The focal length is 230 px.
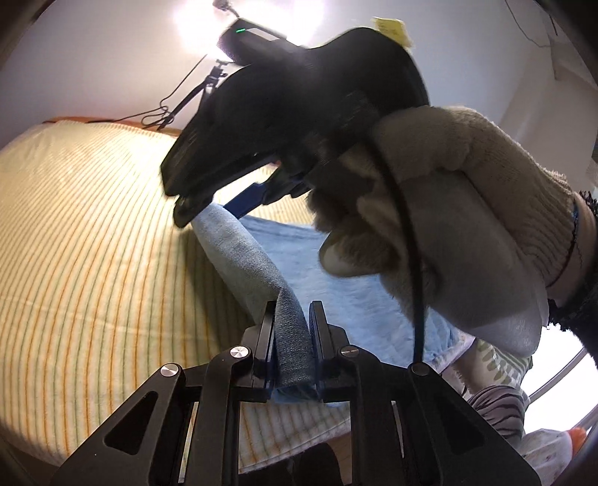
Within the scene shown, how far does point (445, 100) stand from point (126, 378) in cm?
120.1

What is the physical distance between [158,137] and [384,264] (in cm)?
50.6

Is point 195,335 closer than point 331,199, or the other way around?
point 331,199

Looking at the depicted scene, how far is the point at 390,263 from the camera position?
8.1cm

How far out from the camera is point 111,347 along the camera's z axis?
122mm

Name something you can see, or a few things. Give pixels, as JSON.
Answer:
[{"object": "black cable", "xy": [411, 261]}, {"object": "pants", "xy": [261, 268]}, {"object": "bed", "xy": [93, 243]}]

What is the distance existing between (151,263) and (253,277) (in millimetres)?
134

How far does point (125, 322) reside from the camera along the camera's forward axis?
0.14 metres

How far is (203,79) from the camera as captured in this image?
402mm

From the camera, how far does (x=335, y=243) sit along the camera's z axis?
9.3 cm

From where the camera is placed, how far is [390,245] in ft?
0.26

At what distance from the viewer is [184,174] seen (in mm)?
74

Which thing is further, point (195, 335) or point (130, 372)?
point (195, 335)

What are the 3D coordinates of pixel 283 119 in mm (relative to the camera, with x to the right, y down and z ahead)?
(-3, -38, 61)

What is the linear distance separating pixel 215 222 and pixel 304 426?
0.19 metres

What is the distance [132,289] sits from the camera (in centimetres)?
16.8

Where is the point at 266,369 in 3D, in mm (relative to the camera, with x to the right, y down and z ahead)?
(-10, 43, 72)

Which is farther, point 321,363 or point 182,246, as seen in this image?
point 182,246
